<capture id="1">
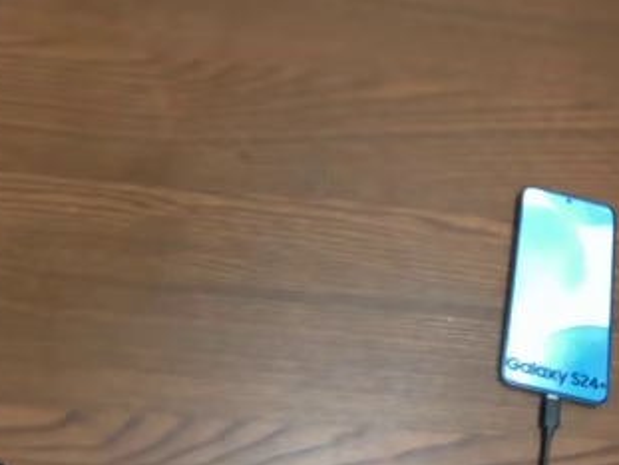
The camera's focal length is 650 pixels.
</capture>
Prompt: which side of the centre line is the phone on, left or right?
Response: right

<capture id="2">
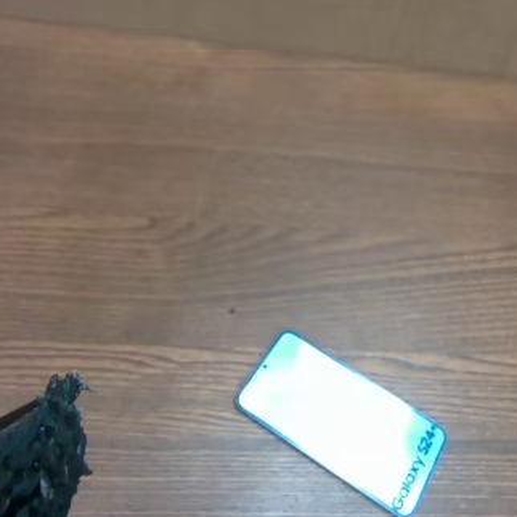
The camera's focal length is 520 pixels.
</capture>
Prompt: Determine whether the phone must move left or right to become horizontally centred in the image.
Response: left

